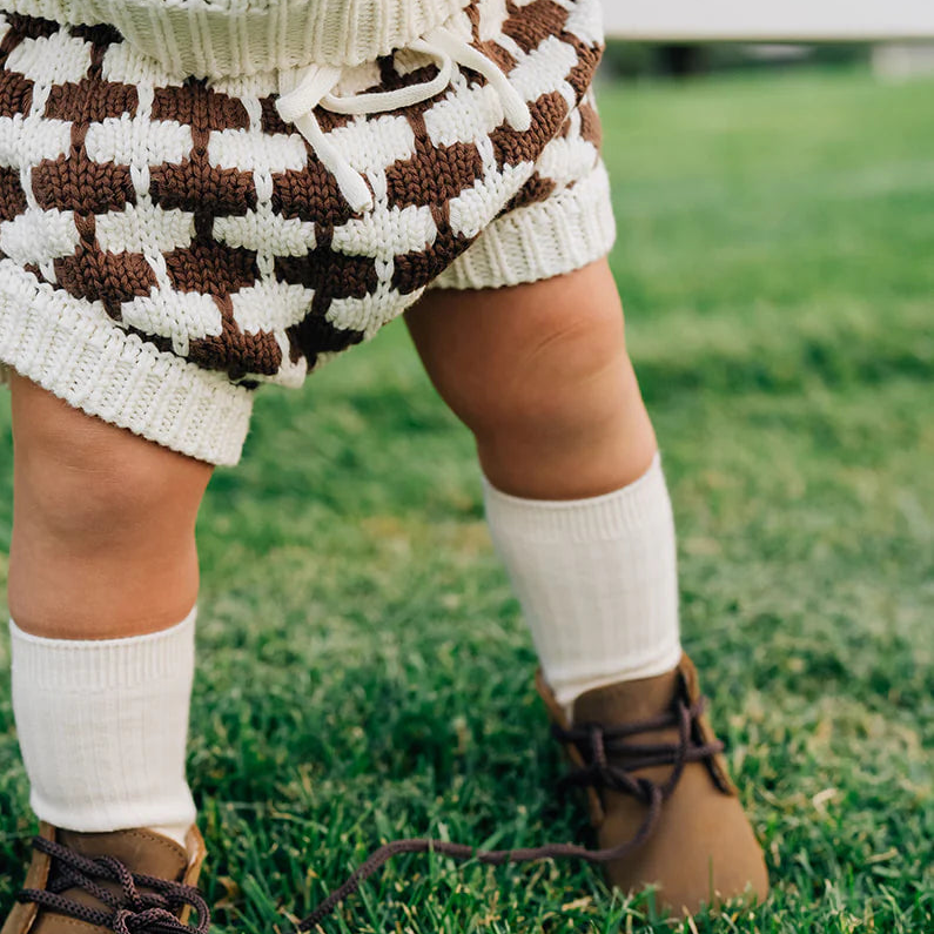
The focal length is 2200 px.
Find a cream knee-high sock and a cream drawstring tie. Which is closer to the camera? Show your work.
Cream knee-high sock: pixel (595, 580), depth ≈ 78.7 cm
Cream drawstring tie: pixel (384, 99), depth ≈ 70.2 cm
Compare the depths: 70.2 < 78.7
Answer: cream drawstring tie
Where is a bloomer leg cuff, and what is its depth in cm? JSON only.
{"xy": [87, 361], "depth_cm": 69.3}
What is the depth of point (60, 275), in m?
0.694
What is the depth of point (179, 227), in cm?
68.9
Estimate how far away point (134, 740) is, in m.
0.723
